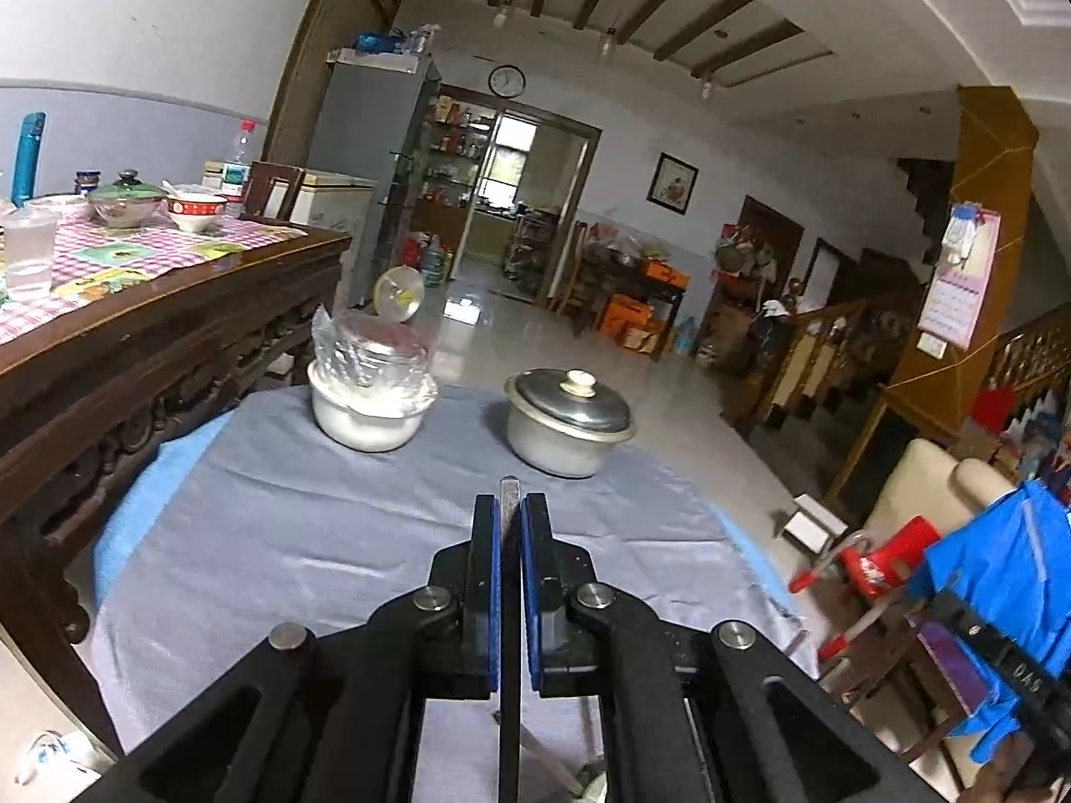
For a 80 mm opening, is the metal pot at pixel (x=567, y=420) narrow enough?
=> nope
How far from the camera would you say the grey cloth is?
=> It's about 435 mm away.
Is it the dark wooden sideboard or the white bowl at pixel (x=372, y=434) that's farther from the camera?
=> That would be the white bowl.
